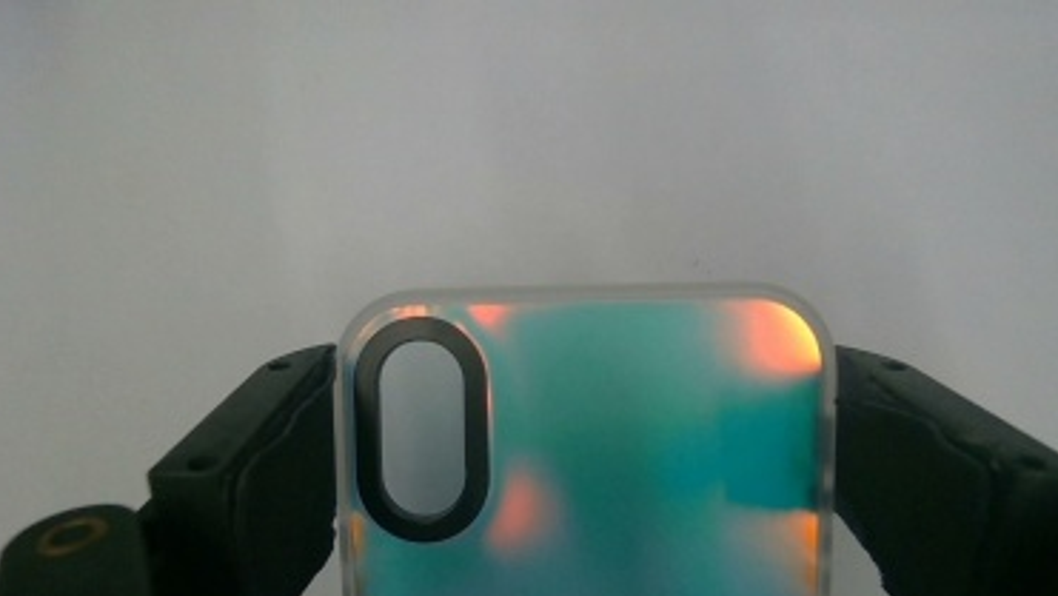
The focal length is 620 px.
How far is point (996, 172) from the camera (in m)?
0.158
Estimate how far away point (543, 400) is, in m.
0.076
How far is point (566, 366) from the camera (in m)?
0.076
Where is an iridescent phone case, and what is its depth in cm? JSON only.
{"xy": [617, 563], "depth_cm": 7.8}
